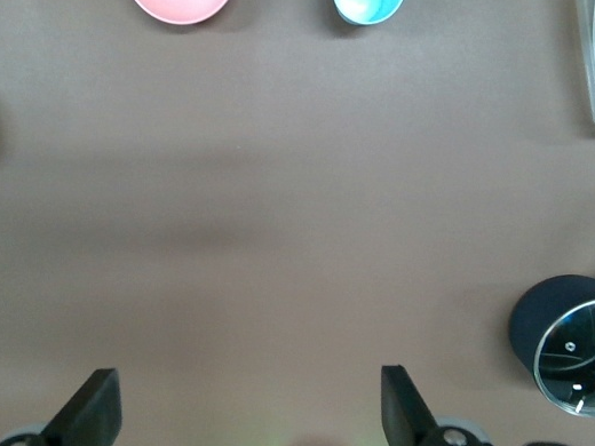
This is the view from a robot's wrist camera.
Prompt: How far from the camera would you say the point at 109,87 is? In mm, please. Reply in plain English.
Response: The z-distance from the camera to the point at 109,87 is 563 mm.

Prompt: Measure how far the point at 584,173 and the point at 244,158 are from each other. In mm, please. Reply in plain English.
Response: Measured point to point, the point at 584,173 and the point at 244,158 are 448 mm apart.

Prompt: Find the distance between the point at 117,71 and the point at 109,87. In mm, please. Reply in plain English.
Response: The direct distance between the point at 117,71 and the point at 109,87 works out to 24 mm.

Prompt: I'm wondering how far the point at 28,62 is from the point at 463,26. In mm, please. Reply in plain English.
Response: From the point at 463,26 to the point at 28,62 it is 555 mm.

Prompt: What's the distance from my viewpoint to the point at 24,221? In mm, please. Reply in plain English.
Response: The point at 24,221 sits 614 mm from the camera.

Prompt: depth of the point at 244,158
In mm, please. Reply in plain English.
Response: The range from the camera to the point at 244,158 is 587 mm.

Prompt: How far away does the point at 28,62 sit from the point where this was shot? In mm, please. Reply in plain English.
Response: The point at 28,62 lies at roughly 554 mm from the camera.

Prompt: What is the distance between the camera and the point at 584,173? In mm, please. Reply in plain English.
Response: Along the camera's viewing axis, the point at 584,173 is 588 mm out.

